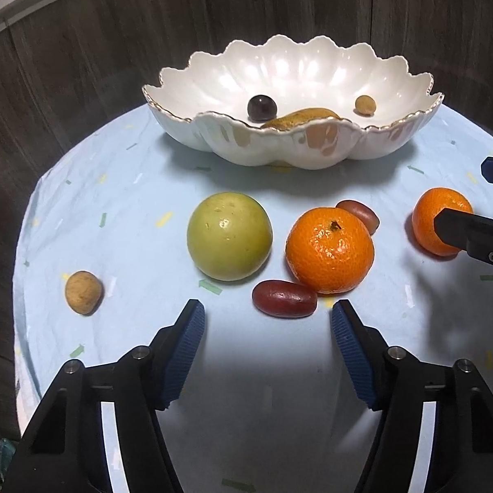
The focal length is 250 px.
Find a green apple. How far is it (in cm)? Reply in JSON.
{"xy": [228, 229], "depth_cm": 11.8}
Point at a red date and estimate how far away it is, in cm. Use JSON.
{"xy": [276, 298], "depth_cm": 12.0}
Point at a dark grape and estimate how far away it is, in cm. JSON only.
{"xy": [262, 109], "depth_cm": 21.8}
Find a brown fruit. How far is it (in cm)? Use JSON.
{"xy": [369, 218], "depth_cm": 14.9}
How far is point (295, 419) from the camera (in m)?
0.096
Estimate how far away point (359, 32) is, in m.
0.333
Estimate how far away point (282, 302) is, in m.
0.119
